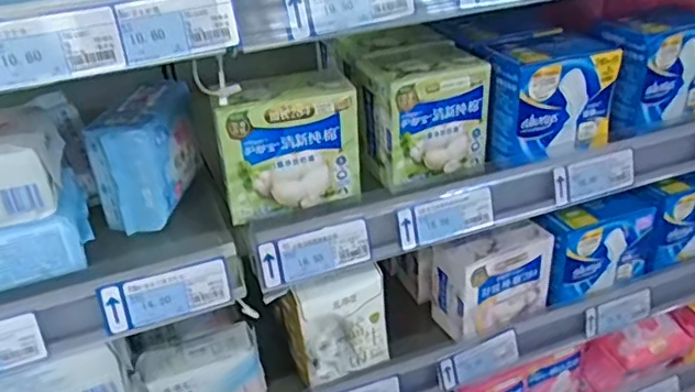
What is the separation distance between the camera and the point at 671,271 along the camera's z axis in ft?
2.507

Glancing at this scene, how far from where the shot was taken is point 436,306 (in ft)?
2.313

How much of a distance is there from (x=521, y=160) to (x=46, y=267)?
41.0cm

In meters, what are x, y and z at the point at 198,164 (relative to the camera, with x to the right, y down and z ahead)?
(-0.142, -0.030, 0.594)

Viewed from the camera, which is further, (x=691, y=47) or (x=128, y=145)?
(x=691, y=47)

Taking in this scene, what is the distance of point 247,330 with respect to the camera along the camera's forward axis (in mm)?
589

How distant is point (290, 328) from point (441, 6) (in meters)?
0.336

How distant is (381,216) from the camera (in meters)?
0.531

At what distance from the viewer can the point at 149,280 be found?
47.1 cm

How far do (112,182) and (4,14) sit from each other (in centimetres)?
17.9

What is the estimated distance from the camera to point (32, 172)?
1.372 feet

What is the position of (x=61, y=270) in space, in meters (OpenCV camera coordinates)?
(-0.214, 0.055, 0.465)

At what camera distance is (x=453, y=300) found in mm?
659

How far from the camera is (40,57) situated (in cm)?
36.5

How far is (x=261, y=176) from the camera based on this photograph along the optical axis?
1.685 ft

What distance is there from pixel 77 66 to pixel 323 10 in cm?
16.1

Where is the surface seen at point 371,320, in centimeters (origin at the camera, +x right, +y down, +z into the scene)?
(2.4, 12.6, 62.6)

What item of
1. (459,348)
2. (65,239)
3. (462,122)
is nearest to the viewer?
(65,239)

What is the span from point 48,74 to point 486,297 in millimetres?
466

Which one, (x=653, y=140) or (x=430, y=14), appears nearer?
(x=430, y=14)

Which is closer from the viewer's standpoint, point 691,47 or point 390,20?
point 390,20

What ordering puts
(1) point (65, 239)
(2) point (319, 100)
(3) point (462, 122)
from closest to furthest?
(1) point (65, 239) → (2) point (319, 100) → (3) point (462, 122)

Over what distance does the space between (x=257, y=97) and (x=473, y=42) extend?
23.6cm
